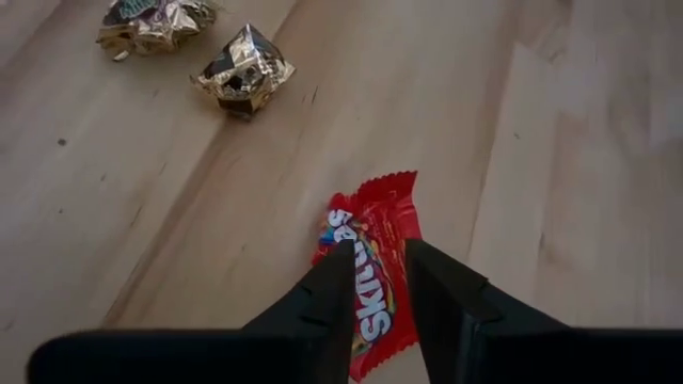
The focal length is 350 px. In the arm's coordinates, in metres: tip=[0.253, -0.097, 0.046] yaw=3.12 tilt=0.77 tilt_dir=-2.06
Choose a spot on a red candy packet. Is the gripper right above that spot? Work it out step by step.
Red candy packet: at (367, 293)
Spot straight below the gripper: (323, 270)
Error right in the picture ≈ 0.012 m
Error up in the picture ≈ -0.010 m
Picture right, in the arm's axes = (cos(yaw), sin(yaw)) = (cos(3.12), sin(3.12)) = (-1.000, 0.022)
Picture up, in the arm's axes = (-sin(yaw), cos(yaw)) = (-0.022, -1.000)
Move = error right · picture right + error up · picture up = 0.012 · (-1.000, 0.022) + (-0.010) · (-0.022, -1.000) = (-0.012, 0.010) m
New position = tip + move = (0.253, -0.097) + (-0.012, 0.010) = (0.241, -0.087) m
Distance to move = √((-0.012)² + 0.010²) = 0.016 m
Lined up (within 0.02 m)? 0.016 < 0.02, so yes
